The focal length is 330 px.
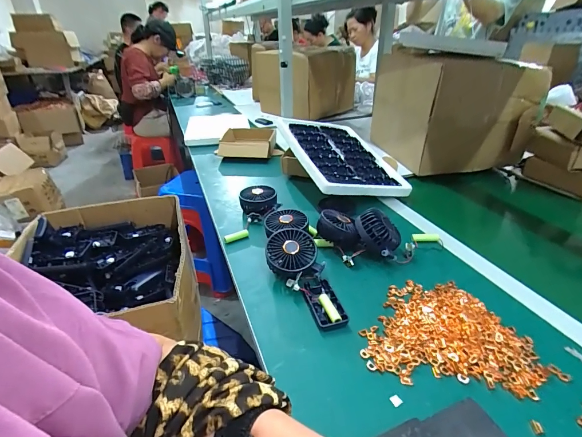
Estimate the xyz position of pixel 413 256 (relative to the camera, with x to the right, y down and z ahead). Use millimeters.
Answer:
(218, 67, 586)

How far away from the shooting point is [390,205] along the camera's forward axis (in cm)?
77.1

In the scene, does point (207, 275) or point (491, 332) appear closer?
point (491, 332)

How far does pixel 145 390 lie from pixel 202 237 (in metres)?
1.143

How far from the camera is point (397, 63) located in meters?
0.974

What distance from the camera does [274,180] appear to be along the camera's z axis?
0.914 metres

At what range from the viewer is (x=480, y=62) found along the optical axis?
2.496ft

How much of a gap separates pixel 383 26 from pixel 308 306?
1.168 m

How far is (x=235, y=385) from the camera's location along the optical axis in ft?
0.870

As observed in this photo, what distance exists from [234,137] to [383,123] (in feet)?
1.606

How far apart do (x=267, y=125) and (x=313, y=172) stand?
0.660 m

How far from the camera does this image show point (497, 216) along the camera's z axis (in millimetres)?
888

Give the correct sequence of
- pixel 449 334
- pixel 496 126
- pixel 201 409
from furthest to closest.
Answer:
pixel 496 126 → pixel 449 334 → pixel 201 409

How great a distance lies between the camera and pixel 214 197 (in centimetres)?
82.5

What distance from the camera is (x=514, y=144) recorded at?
85.2 centimetres

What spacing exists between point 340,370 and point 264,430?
19.9 centimetres

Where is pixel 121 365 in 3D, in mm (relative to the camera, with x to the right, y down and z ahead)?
(-127, 110, 243)

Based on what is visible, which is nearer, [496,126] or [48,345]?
[48,345]

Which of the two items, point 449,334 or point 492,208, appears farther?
point 492,208

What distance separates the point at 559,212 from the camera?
81.6 centimetres

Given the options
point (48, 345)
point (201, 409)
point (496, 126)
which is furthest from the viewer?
point (496, 126)

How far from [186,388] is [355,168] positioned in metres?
0.646

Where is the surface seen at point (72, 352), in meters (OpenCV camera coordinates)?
(-0.133, 0.081, 0.197)
